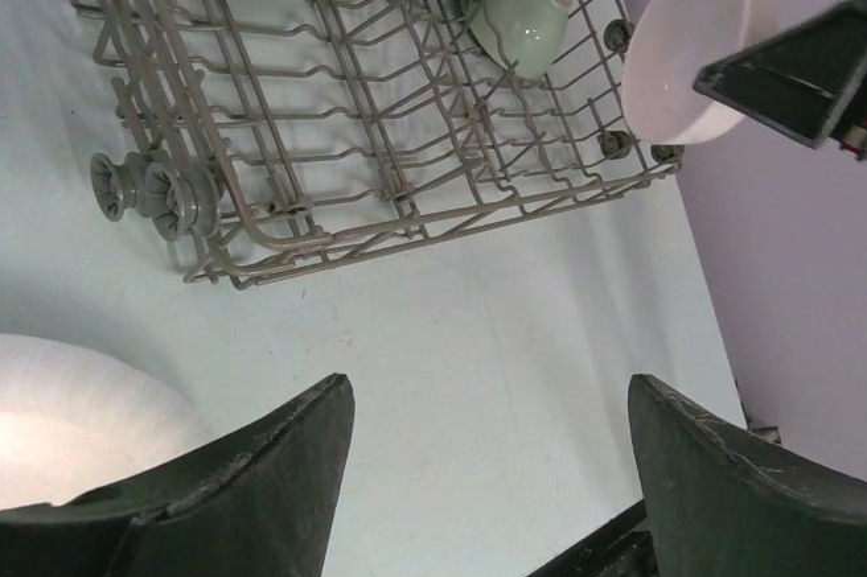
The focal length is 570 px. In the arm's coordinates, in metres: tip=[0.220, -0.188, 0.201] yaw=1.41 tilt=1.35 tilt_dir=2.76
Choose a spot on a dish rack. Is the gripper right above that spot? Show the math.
Dish rack: at (344, 141)
Going straight down, the gripper lands at: (215, 458)
Offset right in the picture ≈ 0.045 m
Offset up in the picture ≈ 0.213 m
Picture right, in the arm's axes = (cos(yaw), sin(yaw)) = (cos(1.41), sin(1.41)) = (0.160, 0.987)
Picture up, in the arm's axes = (-sin(yaw), cos(yaw)) = (-0.987, 0.160)
Move = offset right × picture right + offset up × picture up = 0.045 × (0.160, 0.987) + 0.213 × (-0.987, 0.160) = (-0.203, 0.078) m
Goal = tip + move = (0.220, -0.188) + (-0.203, 0.078) = (0.017, -0.110) m
Length of the move = √((-0.203)² + 0.078²) = 0.217 m
Lined up (within 0.02 m)? 0.217 ≥ 0.02, so no
